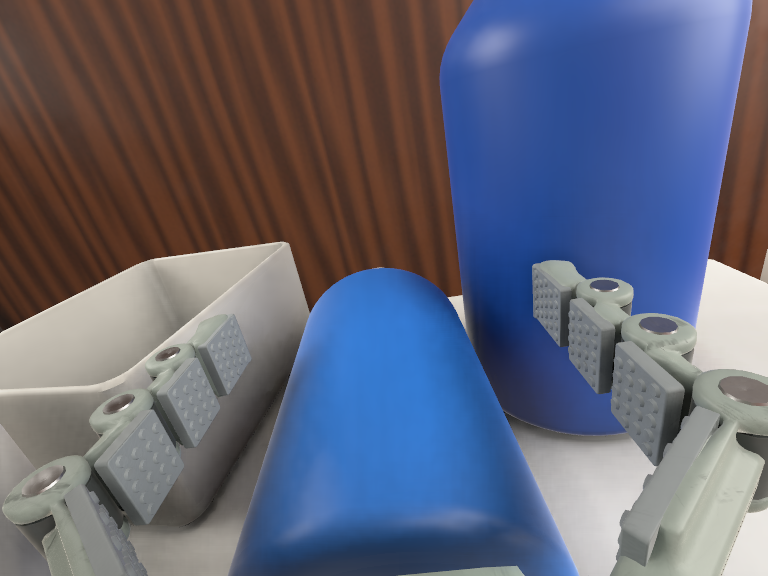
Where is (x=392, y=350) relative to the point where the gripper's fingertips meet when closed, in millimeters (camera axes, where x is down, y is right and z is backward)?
(12, 3, 17)

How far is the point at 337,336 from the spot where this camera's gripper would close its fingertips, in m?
0.02

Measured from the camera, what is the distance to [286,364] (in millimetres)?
287

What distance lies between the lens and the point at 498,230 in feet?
0.55

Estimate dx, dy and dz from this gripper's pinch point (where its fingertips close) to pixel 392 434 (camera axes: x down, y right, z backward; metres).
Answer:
(0.027, 0.002, 0.053)

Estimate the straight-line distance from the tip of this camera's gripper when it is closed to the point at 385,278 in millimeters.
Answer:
48

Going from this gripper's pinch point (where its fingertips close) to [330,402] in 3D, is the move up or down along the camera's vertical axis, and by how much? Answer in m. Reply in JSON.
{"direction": "down", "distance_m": 0.025}

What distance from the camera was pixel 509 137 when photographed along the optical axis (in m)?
0.15

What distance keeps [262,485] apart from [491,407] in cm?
7.4

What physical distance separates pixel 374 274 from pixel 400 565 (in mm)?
139

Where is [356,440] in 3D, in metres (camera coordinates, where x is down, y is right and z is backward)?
(0.039, -0.007, -0.097)

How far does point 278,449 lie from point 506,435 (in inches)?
2.73

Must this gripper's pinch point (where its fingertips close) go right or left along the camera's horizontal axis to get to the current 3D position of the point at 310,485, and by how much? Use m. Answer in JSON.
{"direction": "left", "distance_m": 0.017}

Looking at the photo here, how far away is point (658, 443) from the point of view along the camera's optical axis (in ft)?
0.26

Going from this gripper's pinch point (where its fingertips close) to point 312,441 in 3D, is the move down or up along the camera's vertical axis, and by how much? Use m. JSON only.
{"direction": "down", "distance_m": 0.032}

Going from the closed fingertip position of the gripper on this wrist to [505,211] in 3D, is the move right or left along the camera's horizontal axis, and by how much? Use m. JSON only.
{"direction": "right", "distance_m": 0.052}

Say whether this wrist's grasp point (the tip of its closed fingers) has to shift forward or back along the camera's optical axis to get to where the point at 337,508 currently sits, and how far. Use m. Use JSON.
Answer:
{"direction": "back", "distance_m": 0.069}

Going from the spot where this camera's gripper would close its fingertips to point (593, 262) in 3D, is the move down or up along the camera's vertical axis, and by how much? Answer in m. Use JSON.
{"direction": "up", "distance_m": 0.021}

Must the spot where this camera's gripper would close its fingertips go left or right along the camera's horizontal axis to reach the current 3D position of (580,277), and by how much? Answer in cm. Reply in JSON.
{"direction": "right", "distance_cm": 6.5}

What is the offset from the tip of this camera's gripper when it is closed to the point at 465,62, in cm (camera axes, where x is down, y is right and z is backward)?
(-10.1, 3.3, -0.1)
